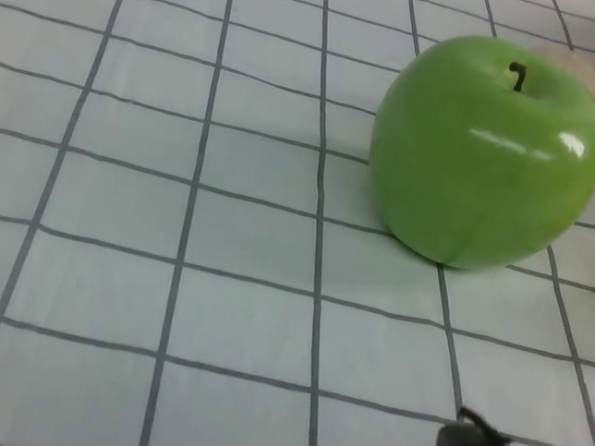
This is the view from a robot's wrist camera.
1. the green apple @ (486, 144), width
Somewhere near 7.7 cm.
